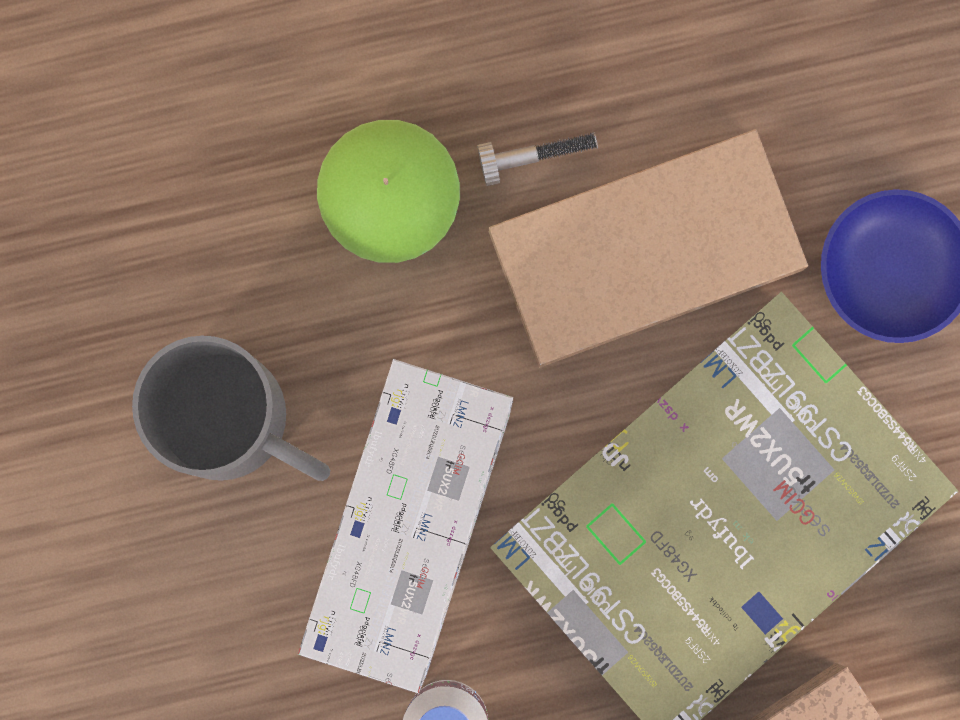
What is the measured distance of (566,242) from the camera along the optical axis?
1523mm

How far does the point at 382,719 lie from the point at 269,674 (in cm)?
6.8

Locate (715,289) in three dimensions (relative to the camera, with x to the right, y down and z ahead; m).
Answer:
(0.131, -0.039, 1.521)

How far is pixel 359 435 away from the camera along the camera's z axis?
5.063 feet

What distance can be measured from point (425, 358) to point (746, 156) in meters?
0.213

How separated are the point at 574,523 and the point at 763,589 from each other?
0.362 feet

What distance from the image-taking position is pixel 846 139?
5.100ft

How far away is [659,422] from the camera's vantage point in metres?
1.518

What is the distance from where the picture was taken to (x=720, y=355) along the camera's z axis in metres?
1.520

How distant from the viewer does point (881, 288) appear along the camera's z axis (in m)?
1.544

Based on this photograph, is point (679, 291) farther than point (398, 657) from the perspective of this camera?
Yes

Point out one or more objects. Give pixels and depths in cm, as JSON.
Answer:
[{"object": "bowl", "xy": [894, 266], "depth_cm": 154.5}, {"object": "mug", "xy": [214, 412], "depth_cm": 154.0}]

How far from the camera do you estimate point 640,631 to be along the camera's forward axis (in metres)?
1.510

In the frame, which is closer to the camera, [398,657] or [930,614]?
[398,657]

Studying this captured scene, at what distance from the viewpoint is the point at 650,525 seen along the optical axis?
151.4cm

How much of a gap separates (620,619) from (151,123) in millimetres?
386

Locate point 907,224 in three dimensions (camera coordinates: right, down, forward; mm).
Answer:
(241, -77, 1546)
